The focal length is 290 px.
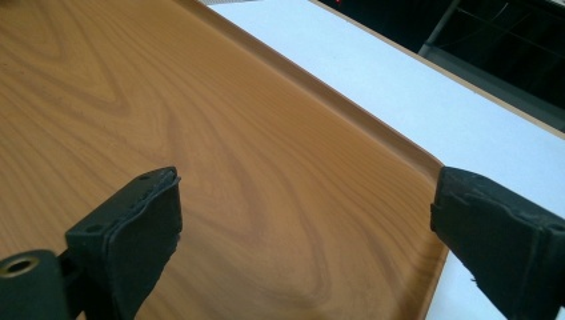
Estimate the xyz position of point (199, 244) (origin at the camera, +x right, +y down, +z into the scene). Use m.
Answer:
(-0.035, 0.036, 0.122)

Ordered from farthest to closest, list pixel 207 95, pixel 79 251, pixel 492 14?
1. pixel 492 14
2. pixel 207 95
3. pixel 79 251

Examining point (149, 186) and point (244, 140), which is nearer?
point (149, 186)

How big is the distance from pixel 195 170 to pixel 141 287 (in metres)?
0.085

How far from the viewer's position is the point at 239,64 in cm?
23.9

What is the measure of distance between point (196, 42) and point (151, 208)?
0.692 feet

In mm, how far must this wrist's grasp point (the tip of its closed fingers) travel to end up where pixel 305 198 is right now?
48

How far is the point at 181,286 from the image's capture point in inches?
4.28

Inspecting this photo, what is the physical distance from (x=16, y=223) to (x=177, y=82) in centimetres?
12.2

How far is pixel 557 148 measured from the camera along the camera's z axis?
1.036 feet

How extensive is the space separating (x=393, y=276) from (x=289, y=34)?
0.919 ft

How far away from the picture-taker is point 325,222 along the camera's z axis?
0.150 meters

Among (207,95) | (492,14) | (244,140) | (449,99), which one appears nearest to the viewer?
(244,140)

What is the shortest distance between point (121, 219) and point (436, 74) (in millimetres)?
415

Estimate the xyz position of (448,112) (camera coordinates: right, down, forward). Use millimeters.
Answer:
(174, -49, 302)

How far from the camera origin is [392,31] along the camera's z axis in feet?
5.224

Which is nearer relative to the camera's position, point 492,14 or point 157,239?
point 157,239

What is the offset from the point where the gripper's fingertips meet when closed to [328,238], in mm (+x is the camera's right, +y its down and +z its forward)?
(14, 32, 31)

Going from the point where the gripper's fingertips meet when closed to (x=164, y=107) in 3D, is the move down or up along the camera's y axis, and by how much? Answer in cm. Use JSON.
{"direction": "up", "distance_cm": 3.9}

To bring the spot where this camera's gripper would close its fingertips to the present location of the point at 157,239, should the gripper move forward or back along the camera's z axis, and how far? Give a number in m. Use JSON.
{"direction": "back", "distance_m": 0.035}

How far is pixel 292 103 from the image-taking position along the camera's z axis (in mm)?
221

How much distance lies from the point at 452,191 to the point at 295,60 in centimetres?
23.1

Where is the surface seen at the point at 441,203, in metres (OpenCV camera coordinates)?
(0.048, 0.013, 0.087)

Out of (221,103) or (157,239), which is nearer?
(157,239)

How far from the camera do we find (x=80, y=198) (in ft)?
0.400

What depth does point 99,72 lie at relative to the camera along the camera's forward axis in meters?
0.183

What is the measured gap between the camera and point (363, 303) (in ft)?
0.408
